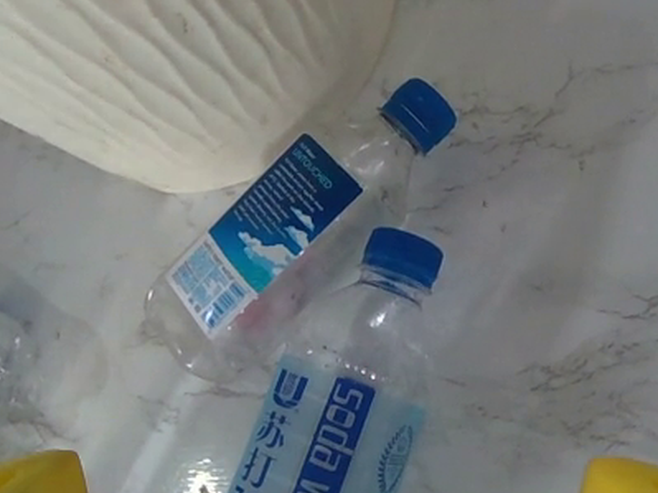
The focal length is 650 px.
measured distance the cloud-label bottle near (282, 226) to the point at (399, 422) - 0.092 meters
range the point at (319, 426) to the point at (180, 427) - 0.111 meters
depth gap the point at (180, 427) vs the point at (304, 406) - 0.079 meters
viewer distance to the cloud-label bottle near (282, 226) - 0.271 meters
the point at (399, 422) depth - 0.241 meters
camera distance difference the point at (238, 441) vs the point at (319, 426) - 0.070 meters
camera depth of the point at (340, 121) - 0.340 meters
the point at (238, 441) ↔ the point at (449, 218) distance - 0.145 meters
